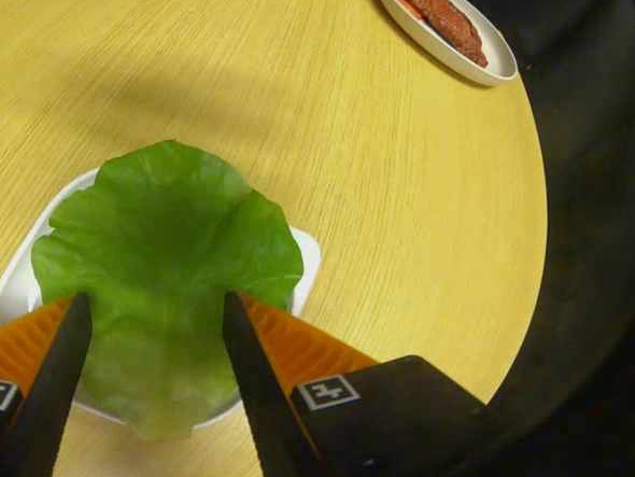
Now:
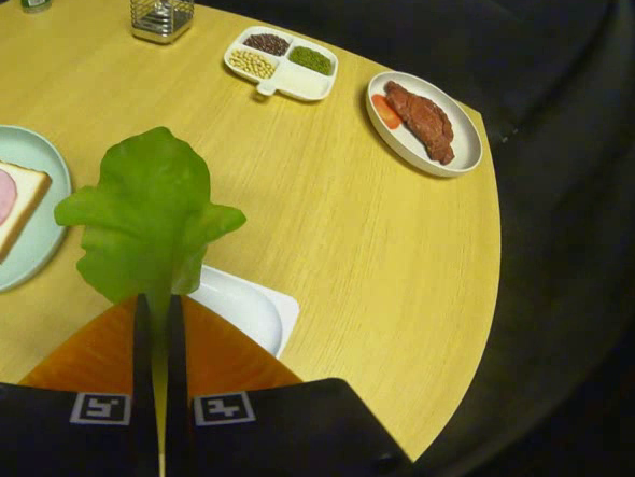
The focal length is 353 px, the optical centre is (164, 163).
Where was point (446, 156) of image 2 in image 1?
[479, 60]
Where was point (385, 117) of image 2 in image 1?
[404, 6]
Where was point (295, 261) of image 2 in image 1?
[305, 173]
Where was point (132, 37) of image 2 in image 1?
out of view
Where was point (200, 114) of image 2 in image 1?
out of view
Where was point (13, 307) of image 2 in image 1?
out of view
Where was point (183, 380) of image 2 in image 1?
on the gripper
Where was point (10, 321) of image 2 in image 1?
out of view
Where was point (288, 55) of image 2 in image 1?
out of view
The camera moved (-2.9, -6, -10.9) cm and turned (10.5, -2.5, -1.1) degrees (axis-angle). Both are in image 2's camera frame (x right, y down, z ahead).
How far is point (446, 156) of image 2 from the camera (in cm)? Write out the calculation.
Match in image 1: (479, 60)
Lens distortion: too large to triangulate
Depth by eye ≈ 34.2 cm
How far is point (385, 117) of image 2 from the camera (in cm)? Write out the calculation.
Match in image 1: (404, 6)
Lens distortion: too large to triangulate
Depth by eye ≈ 39.0 cm
